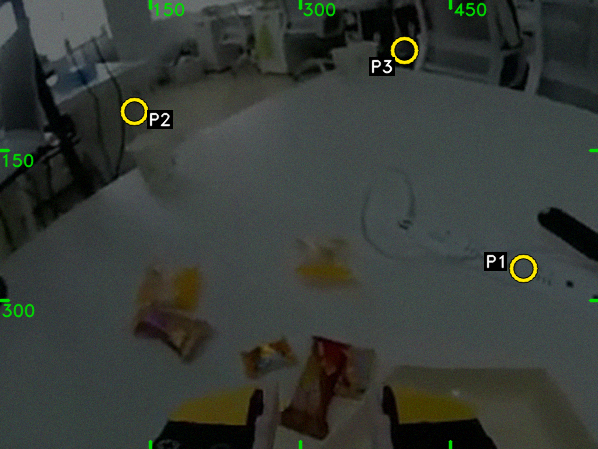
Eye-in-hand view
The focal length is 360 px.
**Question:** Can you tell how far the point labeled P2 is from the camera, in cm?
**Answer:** Close to 217.2 cm.

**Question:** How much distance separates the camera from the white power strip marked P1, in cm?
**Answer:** Depth: 32.0 cm.

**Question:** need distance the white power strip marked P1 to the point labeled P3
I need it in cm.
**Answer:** Close to 400.7 cm.

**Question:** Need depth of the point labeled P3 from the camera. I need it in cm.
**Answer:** The point labeled P3 sits about 364.4 cm away.

